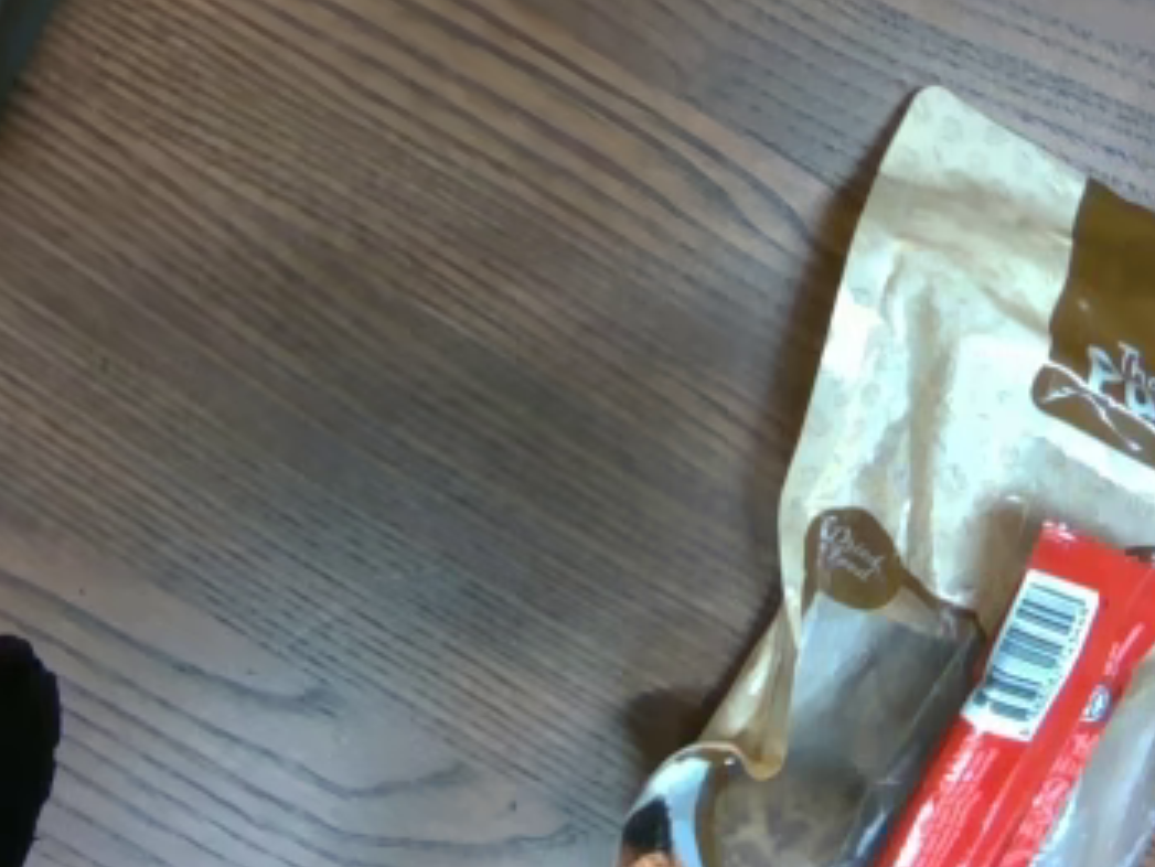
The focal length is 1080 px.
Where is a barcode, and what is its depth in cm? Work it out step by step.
Pixel: (1054, 610)
Edge pixels: (999, 734), (1068, 579)
Apparent span = √((1068 - 999)² + (734 - 579)²) = 170 px
True span ≈ 3.3 cm
Distance from the camera = focal length × true span / apparent span = 1080 × 3.3 / 170 = 21.0 cm
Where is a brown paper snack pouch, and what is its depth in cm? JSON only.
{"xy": [1080, 378], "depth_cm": 21.2}
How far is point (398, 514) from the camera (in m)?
0.25
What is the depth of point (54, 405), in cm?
25.3
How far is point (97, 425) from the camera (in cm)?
25.4
